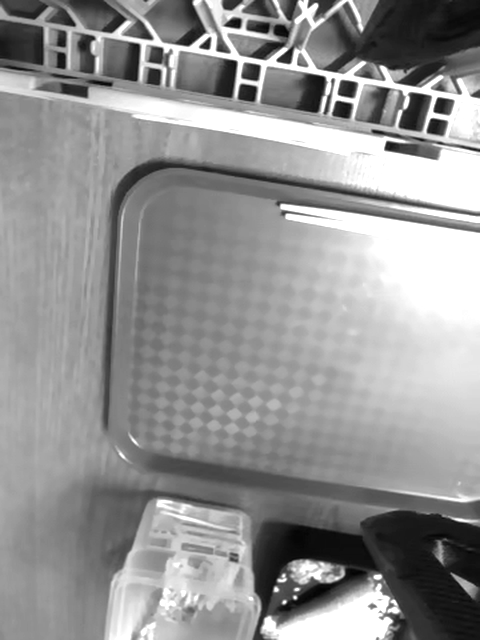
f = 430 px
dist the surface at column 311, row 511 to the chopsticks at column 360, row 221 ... 31.2 cm
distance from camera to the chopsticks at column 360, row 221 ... 33.2 cm
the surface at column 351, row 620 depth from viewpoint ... 53.7 cm
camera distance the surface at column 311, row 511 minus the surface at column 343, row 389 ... 7.0 cm
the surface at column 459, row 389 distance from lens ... 39.7 cm
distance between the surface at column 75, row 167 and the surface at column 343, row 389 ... 29.9 cm
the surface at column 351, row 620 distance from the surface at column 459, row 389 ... 33.0 cm
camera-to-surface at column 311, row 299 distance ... 36.6 cm
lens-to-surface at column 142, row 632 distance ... 44.5 cm
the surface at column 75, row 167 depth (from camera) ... 33.0 cm
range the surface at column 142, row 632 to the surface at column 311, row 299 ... 36.8 cm
